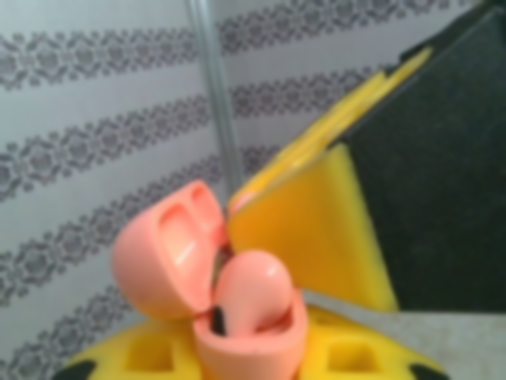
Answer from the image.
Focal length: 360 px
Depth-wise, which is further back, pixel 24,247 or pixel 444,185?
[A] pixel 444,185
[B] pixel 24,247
[B]
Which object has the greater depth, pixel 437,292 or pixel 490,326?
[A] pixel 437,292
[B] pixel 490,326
[B]
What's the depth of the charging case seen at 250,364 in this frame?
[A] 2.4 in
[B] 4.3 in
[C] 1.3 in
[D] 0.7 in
[A]
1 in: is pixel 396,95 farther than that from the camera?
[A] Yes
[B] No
[A]
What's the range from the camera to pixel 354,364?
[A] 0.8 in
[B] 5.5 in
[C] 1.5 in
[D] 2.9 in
[D]
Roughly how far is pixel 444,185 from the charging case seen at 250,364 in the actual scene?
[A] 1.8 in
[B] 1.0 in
[A]
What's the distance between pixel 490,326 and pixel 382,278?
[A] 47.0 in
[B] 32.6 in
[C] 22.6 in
[C]
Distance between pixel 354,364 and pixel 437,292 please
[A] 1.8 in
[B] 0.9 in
[B]
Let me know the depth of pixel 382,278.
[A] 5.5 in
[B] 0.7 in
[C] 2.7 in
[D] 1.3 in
[C]
